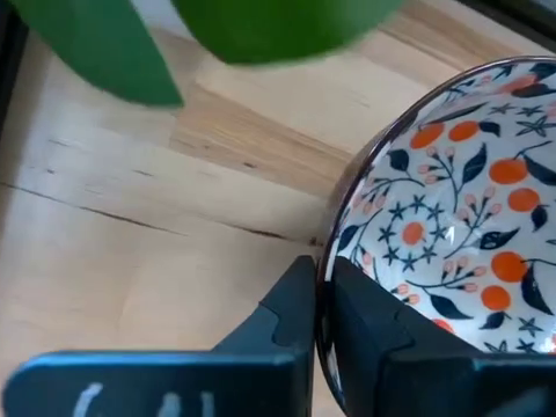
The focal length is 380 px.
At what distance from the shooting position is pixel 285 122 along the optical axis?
0.448ft

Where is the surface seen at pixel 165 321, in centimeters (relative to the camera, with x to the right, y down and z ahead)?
(-4.1, 4.1, 13.8)

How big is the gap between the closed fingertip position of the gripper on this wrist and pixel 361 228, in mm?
30

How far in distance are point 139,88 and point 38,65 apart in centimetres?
3.0

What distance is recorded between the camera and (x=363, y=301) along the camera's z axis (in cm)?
7.6

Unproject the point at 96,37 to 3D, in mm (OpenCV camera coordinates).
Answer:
(-57, -54, 120)

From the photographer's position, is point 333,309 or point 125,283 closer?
point 333,309

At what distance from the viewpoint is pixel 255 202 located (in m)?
0.138

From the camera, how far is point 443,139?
129 mm

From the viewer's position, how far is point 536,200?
0.136m

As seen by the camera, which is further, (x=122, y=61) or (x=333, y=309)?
(x=122, y=61)

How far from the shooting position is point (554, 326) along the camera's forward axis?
5.11 inches

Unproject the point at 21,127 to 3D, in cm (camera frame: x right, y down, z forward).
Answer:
(-8.1, -2.5, 12.1)

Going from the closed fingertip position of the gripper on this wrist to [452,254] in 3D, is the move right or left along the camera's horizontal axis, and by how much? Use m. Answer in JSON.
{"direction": "right", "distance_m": 0.054}

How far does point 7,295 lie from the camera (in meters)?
0.126

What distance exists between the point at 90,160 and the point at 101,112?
0.052 ft

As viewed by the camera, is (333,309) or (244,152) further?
(244,152)

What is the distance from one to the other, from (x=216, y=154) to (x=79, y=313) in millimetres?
73

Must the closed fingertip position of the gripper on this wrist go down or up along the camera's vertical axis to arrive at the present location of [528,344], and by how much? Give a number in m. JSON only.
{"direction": "down", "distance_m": 0.029}

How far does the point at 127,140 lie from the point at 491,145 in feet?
0.416

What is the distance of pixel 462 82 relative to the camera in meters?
0.097

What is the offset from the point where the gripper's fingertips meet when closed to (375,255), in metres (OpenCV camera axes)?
(0.022, -0.003, 0.027)

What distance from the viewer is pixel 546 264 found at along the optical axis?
13.6 cm

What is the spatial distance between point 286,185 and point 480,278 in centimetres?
8.3
